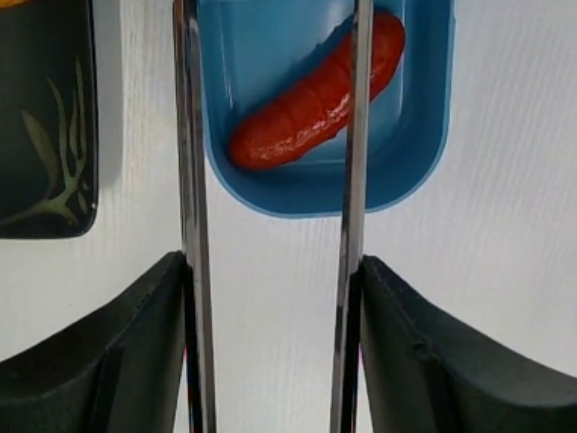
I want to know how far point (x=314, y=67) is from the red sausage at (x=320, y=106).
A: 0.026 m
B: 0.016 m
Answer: A
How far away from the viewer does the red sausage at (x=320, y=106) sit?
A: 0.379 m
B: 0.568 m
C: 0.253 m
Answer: C
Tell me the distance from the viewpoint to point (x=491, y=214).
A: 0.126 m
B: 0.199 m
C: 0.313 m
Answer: C
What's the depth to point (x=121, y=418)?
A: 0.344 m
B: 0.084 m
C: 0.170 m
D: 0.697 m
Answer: B
